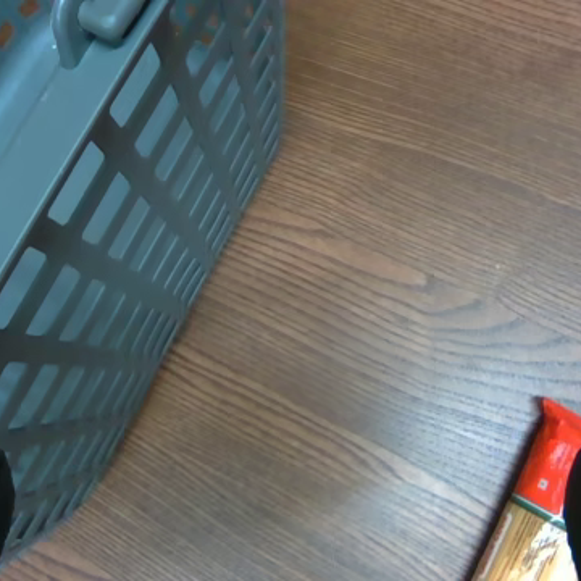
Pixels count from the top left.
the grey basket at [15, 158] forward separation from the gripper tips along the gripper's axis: 7 cm.
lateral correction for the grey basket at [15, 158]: Left.
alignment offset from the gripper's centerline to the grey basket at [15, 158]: Left 7 cm, up 4 cm.
